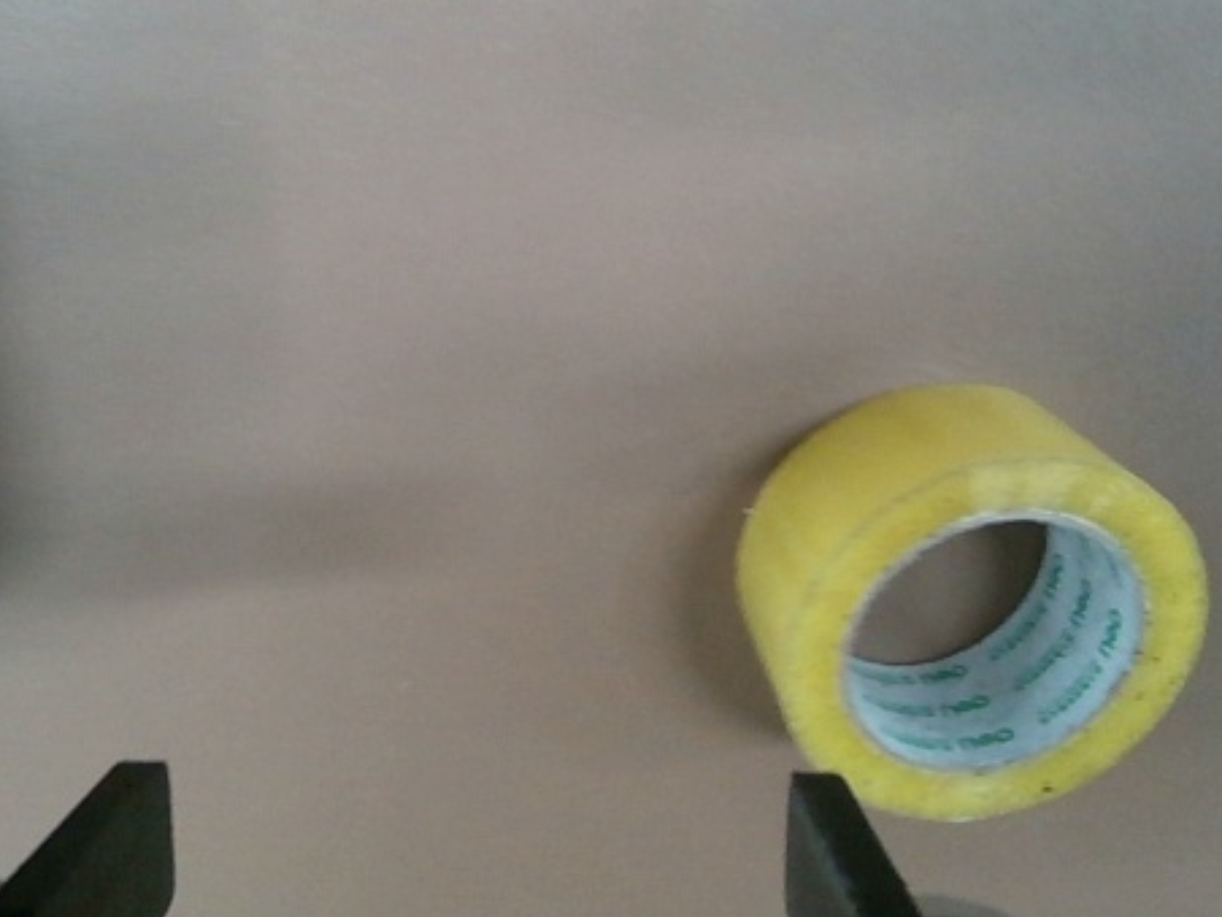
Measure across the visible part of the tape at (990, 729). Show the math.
Real span ≈ 12.3 cm
Edges: (774, 472), (1137, 741)
Span in pixels = √((1137 - 774)² + (741 - 472)²) = 452 px
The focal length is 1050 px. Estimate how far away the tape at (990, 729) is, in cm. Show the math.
Distance = focal length · real span / span in pixels = 1050 · 12.3 / 452 = 28.6 cm
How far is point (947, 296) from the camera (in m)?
0.278
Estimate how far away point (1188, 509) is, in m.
0.309
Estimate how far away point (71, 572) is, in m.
0.293
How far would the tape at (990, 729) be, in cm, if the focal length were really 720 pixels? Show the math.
Distance = focal length · real span / span in pixels = 720 · 12.3 / 452 = 19.6 cm
